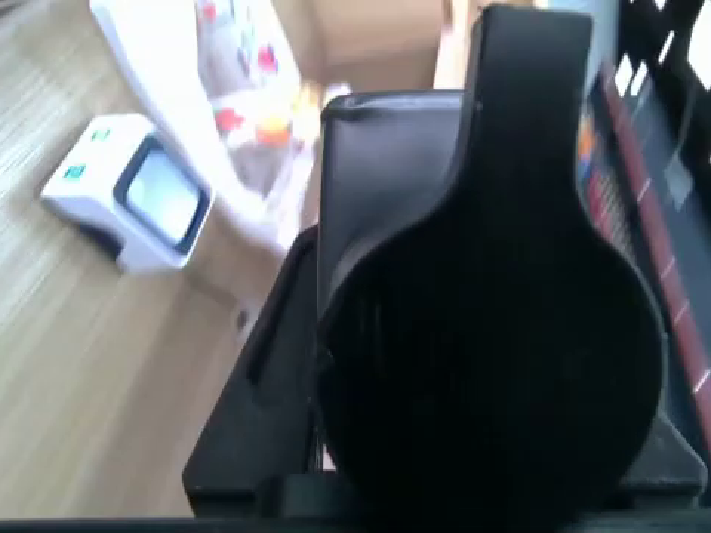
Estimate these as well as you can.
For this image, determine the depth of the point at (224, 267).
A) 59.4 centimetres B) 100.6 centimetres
A) 59.4 centimetres
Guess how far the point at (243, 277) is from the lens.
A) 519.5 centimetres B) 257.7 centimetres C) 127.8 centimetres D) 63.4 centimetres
D) 63.4 centimetres
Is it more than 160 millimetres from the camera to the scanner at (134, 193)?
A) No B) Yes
B) Yes
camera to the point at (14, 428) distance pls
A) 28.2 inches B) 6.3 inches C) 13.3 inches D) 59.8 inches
C) 13.3 inches
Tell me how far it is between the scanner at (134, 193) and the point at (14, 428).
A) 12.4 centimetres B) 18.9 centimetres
B) 18.9 centimetres
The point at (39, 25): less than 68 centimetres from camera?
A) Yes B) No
A) Yes
